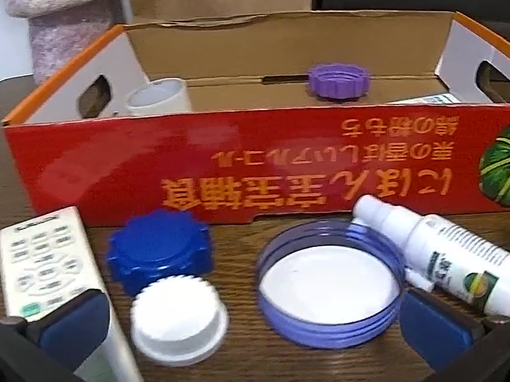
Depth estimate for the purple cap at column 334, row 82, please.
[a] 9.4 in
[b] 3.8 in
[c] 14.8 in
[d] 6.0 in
[c] 14.8 in
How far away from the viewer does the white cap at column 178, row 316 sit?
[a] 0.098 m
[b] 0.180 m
[b] 0.180 m
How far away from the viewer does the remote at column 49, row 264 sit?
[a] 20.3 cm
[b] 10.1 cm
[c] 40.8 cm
[a] 20.3 cm
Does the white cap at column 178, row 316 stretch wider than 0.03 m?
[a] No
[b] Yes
[b] Yes
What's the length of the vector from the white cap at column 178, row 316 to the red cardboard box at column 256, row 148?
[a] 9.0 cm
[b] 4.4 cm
[a] 9.0 cm
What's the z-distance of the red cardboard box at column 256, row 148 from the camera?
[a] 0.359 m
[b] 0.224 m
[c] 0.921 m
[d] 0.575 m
[b] 0.224 m
